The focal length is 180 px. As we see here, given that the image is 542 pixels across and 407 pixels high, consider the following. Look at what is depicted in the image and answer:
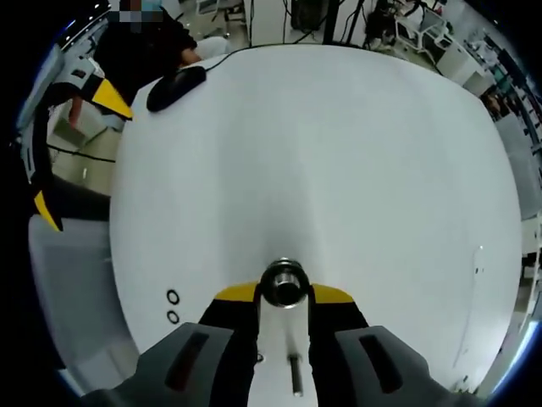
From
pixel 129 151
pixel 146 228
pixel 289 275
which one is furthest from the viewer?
pixel 129 151

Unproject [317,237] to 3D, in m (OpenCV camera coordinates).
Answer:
(0.038, 0.030, 0.170)

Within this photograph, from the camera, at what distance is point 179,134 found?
0.649ft

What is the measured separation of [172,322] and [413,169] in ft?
1.172

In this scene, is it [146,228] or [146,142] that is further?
[146,142]

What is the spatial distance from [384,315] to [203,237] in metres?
0.220

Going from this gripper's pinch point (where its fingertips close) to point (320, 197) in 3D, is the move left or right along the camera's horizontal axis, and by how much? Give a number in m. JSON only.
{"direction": "right", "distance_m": 0.039}

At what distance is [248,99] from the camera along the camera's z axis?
20.4cm

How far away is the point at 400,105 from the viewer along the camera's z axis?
203 mm

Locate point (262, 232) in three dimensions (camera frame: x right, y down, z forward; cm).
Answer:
(-1.5, 2.5, 17.2)

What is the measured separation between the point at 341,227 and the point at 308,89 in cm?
18.7

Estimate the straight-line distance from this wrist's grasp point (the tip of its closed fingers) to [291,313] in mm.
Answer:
54

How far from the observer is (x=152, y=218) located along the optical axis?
17.8 cm

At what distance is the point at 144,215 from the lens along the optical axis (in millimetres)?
179

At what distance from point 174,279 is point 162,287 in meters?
0.023

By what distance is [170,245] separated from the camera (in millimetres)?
172

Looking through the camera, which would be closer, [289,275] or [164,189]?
[289,275]

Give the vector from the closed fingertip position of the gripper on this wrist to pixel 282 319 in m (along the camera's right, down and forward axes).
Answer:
(0.001, 0.050, 0.030)

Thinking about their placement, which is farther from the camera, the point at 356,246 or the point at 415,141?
the point at 415,141

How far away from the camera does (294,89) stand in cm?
20.7

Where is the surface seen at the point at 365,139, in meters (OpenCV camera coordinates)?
(0.107, -0.083, 0.190)

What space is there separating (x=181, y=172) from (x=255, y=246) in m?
0.121

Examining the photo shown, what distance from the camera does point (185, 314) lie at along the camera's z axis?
0.157 metres

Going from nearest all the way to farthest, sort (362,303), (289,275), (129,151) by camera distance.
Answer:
(289,275)
(362,303)
(129,151)

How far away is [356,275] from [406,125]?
22.1 centimetres

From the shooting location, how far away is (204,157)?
0.623ft

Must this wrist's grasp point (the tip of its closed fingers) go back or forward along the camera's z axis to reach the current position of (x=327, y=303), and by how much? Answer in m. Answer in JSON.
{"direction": "back", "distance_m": 0.047}
